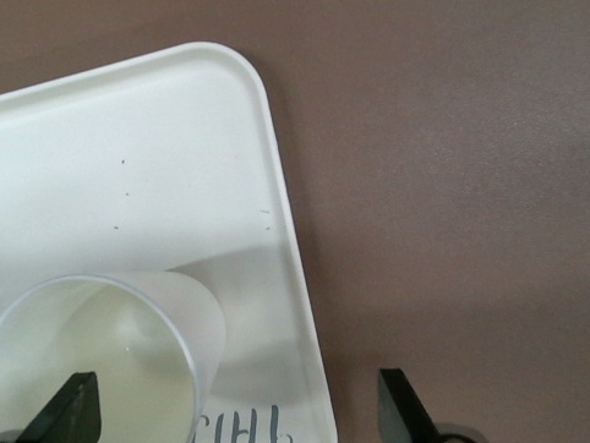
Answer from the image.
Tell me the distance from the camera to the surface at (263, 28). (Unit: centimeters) 22.9 centimeters
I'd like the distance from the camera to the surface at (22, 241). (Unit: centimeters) 24.1 centimeters
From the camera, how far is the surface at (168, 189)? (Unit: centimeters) 23.2 centimeters
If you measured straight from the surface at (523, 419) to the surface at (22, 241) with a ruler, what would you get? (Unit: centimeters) 26.0 centimeters
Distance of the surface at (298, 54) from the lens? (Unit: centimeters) 22.8 centimeters
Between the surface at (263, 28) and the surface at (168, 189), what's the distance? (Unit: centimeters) 9.2 centimeters
